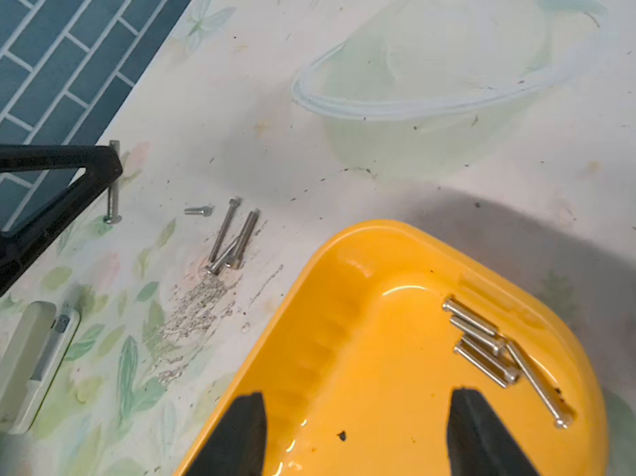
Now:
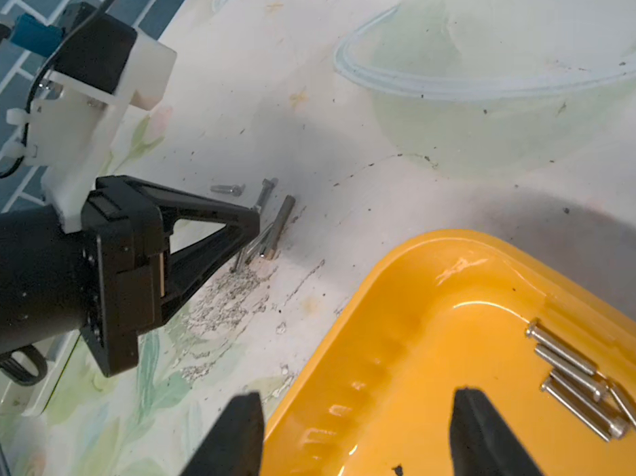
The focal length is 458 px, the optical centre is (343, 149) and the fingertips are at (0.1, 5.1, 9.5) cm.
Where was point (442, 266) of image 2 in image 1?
[372, 255]
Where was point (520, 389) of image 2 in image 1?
[440, 355]
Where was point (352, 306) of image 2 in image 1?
[293, 292]
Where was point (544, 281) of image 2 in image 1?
[455, 262]
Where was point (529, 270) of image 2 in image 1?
[442, 254]
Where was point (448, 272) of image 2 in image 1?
[378, 261]
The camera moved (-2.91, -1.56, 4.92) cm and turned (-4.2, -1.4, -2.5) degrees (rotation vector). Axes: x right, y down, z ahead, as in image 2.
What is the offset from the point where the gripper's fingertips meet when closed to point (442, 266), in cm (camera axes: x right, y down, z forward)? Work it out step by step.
In image 1: (372, 255)
Lens distortion: small
Without the rotation = (372, 255) rotated by (4.2, 1.4, 2.5) degrees = (379, 222)
Parallax in x = 379 - 442 = -63 px
Pixels from centre = 379 - 343 = 36 px
Depth = (focal length × move right - pixels from centre × move ahead) / parallax = (458 × (-2.91) - 36 × 4.92) / (-63) = (-1332.78 - 177.12) / (-63) = -1509.9 / (-63) = 24.0 cm
Right of the camera ≈ 5.1 cm
Down from the camera ≈ 5.7 cm
From the fingertips = (right, down, depth) - fingertips = (5.1, 5.7, 24.0) - (0.1, 5.1, 9.5) = (5.0, 0.6, 14.5) cm
If I closed now, would that point be between the fingertips? no
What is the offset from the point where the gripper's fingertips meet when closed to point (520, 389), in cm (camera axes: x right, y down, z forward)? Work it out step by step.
In image 1: (440, 355)
Lens distortion: small
Without the rotation = (440, 355) rotated by (4.2, 1.4, 2.5) degrees = (441, 321)
Parallax in x = 441 - 520 = -79 px
Pixels from centre = 441 - 343 = 98 px
Depth = (focal length × move right - pixels from centre × move ahead) / parallax = (458 × (-2.91) - 98 × 4.92) / (-79) = (-1332.78 - 482.16) / (-79) = -1814.94 / (-79) = 23.0 cm
Right of the camera ≈ 8.8 cm
Down from the camera ≈ 11.2 cm
From the fingertips = (right, down, depth) - fingertips = (8.8, 11.2, 23.0) - (0.1, 5.1, 9.5) = (8.7, 6.1, 13.5) cm
If I closed now, would that point be between the fingertips? no
